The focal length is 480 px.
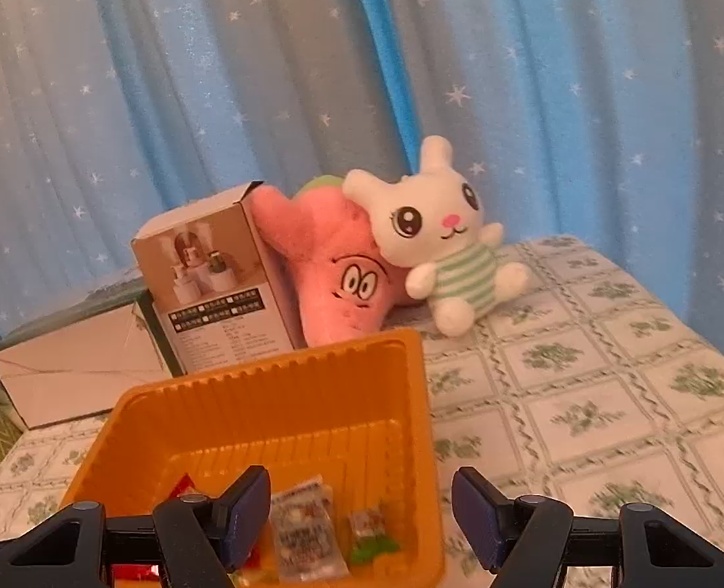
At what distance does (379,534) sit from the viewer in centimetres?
27.3

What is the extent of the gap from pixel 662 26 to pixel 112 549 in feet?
2.60

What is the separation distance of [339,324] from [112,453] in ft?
0.78

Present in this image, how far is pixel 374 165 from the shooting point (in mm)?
653

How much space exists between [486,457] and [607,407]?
0.334ft

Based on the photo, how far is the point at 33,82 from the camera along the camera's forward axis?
28.82 inches

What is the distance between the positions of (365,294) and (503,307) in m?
0.15

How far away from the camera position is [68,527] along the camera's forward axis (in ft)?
0.23

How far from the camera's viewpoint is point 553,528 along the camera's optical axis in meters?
0.07

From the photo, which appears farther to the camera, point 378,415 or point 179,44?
point 179,44

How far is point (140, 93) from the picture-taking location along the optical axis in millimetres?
777

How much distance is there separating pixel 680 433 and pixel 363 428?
0.805 feet

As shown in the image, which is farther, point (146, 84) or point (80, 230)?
point (80, 230)

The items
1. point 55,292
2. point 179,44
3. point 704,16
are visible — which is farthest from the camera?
point 55,292

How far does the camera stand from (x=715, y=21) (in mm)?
473

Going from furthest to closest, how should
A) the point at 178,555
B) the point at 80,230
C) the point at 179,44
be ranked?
the point at 80,230
the point at 179,44
the point at 178,555

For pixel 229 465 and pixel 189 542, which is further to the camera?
pixel 229 465

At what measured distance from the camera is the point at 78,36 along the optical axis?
2.300 feet

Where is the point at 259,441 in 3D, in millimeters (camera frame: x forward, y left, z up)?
(399, 88, -125)

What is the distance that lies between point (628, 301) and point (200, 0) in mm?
737

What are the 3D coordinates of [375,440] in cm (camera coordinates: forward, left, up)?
(36.6, -1.0, -11.3)

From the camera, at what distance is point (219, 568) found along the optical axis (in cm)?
6.4

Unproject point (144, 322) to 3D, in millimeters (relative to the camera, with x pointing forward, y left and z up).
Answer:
(495, 236, -25)
